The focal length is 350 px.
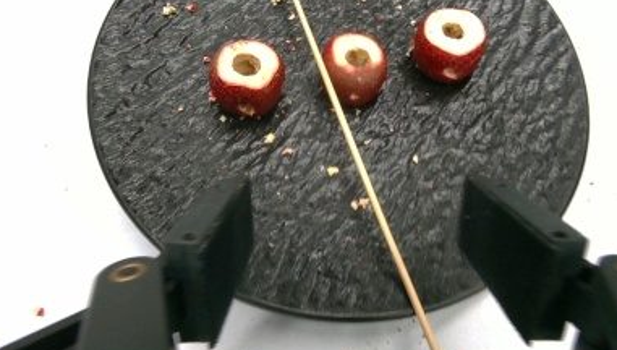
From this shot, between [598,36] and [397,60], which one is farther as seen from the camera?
[598,36]

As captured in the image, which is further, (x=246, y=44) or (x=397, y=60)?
(x=397, y=60)

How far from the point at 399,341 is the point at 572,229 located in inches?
3.26

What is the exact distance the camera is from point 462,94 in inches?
6.23

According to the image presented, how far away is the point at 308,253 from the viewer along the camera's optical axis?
0.12 meters

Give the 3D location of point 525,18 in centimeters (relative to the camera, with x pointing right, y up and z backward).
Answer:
(10.4, 7.5, -16.4)

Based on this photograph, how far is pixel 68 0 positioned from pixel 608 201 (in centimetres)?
28.0

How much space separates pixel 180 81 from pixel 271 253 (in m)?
0.08

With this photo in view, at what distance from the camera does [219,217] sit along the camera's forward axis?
0.252 ft

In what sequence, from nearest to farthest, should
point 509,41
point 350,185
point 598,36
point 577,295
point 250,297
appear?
1. point 577,295
2. point 250,297
3. point 350,185
4. point 509,41
5. point 598,36

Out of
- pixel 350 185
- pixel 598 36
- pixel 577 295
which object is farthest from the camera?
pixel 598 36

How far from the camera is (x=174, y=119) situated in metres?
0.14

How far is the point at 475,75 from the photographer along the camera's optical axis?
16.1 cm

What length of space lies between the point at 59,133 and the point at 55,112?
0.01 metres

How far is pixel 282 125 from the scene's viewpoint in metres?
0.15

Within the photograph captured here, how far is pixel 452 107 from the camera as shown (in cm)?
15.6

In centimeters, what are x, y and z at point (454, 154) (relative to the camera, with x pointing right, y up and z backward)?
(6.2, 0.9, -14.6)

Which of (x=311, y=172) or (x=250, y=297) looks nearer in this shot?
(x=250, y=297)

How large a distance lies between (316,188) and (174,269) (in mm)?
78

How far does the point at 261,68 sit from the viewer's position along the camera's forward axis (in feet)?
0.46

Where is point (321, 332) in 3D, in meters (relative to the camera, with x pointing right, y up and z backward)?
(0.005, -0.059, -0.131)

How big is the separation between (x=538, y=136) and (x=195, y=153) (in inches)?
5.57

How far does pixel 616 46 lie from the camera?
0.608ft
